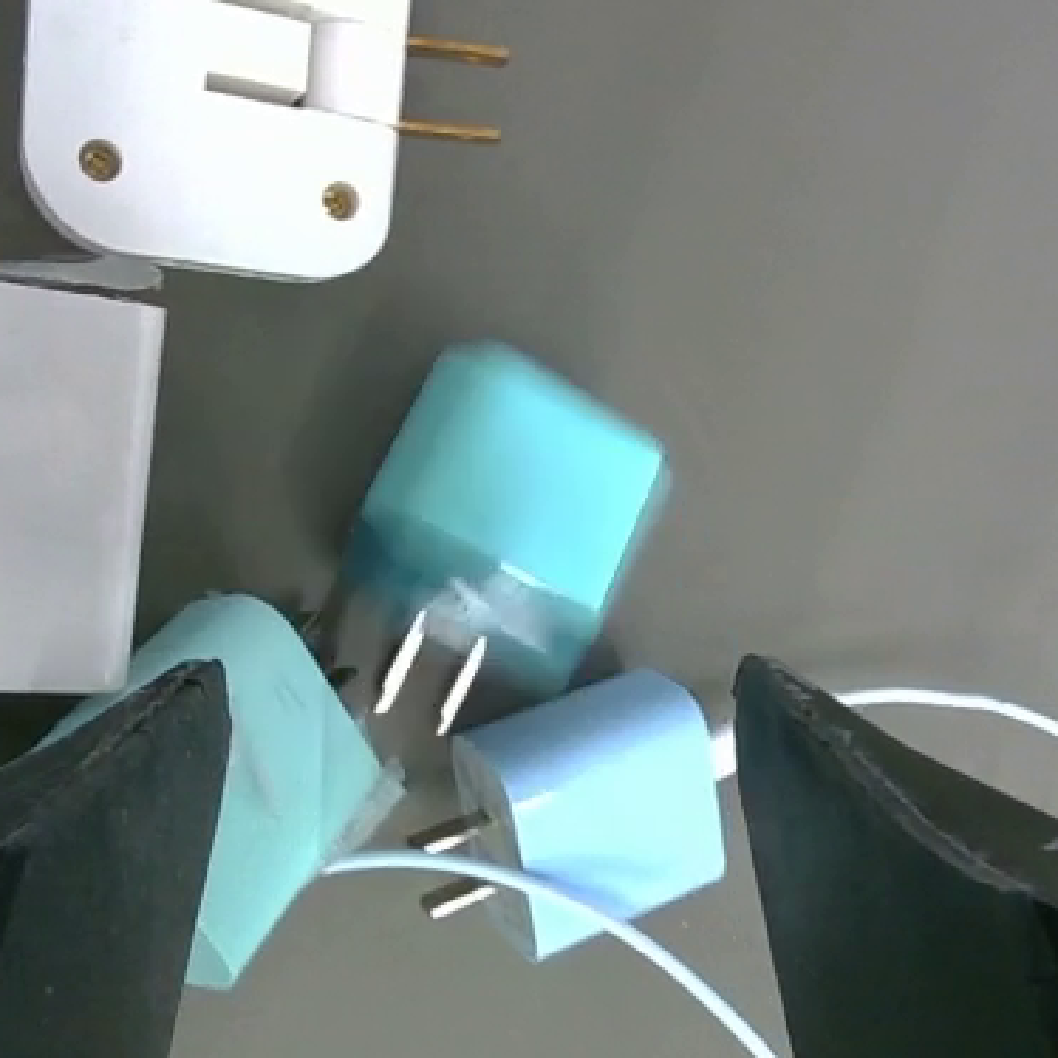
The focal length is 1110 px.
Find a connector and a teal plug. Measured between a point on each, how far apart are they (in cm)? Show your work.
Connector: at (219, 7), depth ≈ 15.8 cm
Teal plug: at (516, 499), depth ≈ 18.0 cm
Difference in the image plane ≈ 8.3 cm
Depth difference = 18.0 - 15.8 = 2.2 cm
Distance = √(difference in the image plane² + depth difference²) = √(8.3² + 2.2²) = 8.6 cm
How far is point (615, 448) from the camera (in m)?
0.19
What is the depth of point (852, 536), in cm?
24.7
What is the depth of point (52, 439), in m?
0.15
